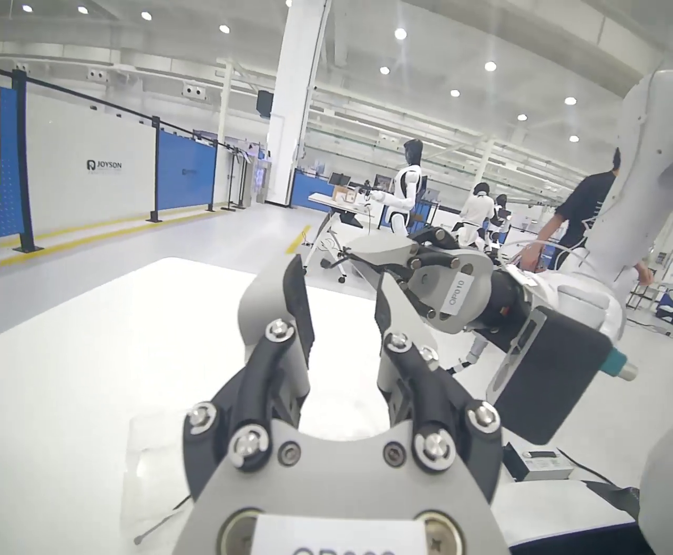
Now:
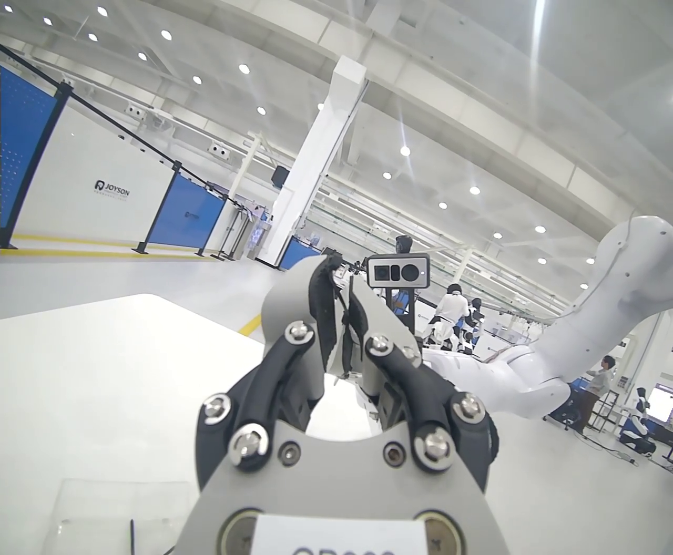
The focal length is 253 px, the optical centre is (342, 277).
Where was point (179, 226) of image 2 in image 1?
[181, 186]
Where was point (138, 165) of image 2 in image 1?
[119, 133]
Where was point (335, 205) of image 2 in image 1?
[333, 122]
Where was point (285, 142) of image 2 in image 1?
[260, 59]
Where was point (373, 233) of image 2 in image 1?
[380, 145]
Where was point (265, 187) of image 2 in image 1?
[253, 120]
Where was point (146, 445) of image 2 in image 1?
[194, 378]
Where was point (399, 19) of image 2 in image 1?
out of view
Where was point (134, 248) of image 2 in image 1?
[148, 219]
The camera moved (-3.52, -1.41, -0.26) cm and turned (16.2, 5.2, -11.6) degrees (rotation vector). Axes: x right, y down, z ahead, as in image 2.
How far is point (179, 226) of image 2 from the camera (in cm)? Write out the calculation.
Same point in image 1: (181, 186)
Lens distortion: small
Corrected for the turn = (181, 186) rotated by (-16.2, -5.2, 11.6) degrees = (176, 226)
Disparity in x = 176 − 179 = -3 px, too small to triangulate
Estimated depth ≈ 314.1 cm
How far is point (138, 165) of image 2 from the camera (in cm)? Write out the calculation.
Same point in image 1: (119, 133)
Lens distortion: too large to triangulate
Estimated depth ≈ 218.1 cm
